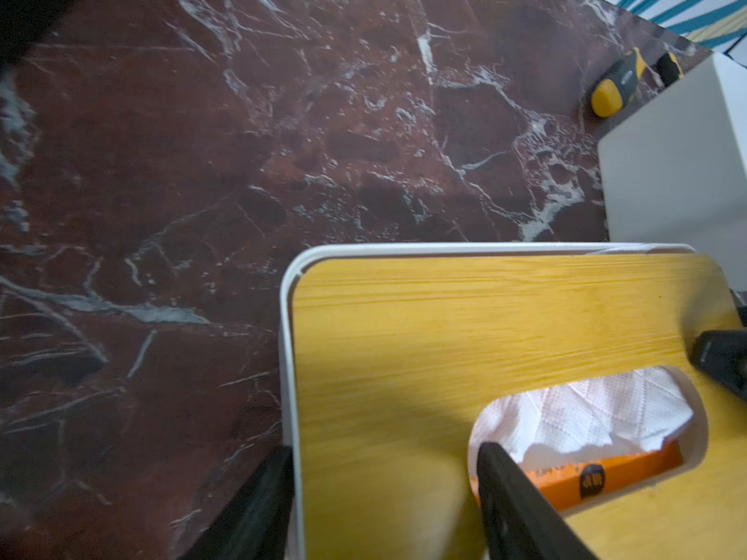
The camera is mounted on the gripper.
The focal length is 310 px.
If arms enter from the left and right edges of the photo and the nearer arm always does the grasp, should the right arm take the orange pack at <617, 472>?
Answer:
yes
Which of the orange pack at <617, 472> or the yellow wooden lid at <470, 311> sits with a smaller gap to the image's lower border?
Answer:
the orange pack
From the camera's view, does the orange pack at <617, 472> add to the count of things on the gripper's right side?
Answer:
yes
